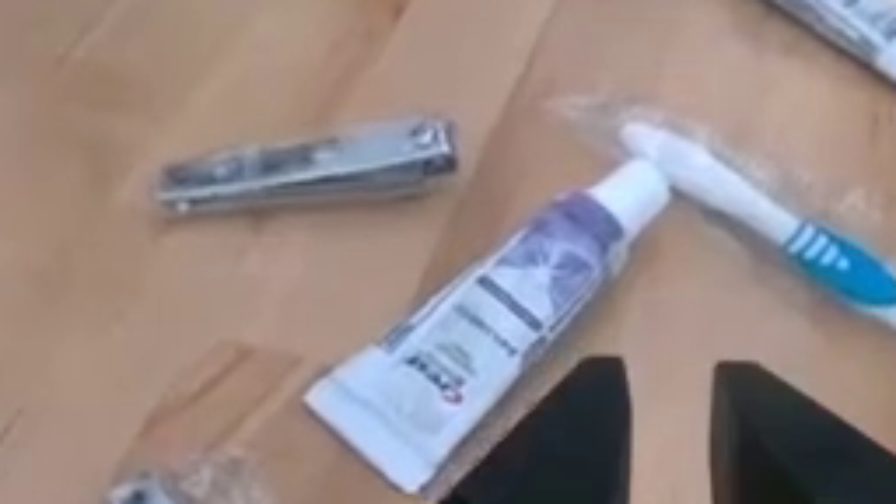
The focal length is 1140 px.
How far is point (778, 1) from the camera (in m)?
0.37
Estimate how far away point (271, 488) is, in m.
0.25
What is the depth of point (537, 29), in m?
0.36
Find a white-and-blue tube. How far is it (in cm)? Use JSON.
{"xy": [495, 313], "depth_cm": 26.7}
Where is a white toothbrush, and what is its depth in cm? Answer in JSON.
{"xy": [890, 288], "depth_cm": 27.9}
